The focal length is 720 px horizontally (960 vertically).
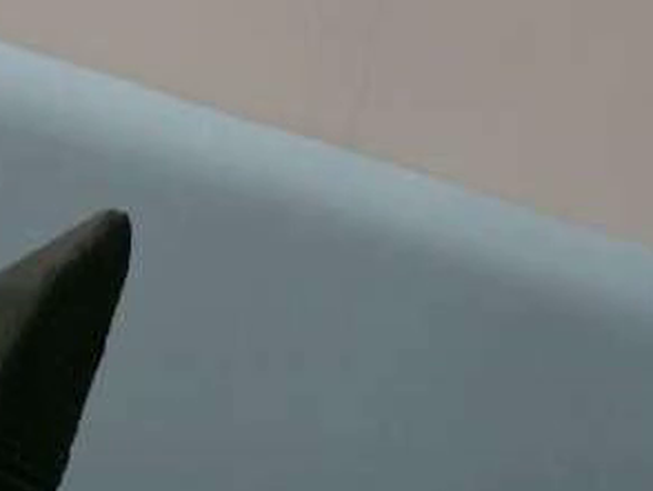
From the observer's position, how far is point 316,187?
0.69 m

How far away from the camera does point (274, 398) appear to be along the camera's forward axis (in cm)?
72.4

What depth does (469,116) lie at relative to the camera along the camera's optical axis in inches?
29.10

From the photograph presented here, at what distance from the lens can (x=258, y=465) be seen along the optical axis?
29.16 inches

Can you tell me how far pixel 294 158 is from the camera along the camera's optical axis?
698 mm

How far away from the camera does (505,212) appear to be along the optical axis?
739 mm

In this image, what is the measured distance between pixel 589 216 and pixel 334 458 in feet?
1.09

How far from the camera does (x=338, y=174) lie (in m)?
0.70

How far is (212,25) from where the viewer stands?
720 mm

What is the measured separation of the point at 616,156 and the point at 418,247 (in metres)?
0.24

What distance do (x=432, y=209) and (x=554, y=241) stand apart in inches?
5.18

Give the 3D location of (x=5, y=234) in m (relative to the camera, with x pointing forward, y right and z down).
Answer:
(0.687, -0.300, -0.008)

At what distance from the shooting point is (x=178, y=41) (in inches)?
28.46

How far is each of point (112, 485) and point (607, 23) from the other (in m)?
0.62

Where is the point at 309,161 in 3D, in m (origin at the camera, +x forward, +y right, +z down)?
(0.701, -0.015, -0.061)

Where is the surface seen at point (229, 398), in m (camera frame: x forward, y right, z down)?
(0.724, -0.095, 0.114)

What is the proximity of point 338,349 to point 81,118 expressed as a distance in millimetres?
291

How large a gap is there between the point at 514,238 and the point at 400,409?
17.1 cm
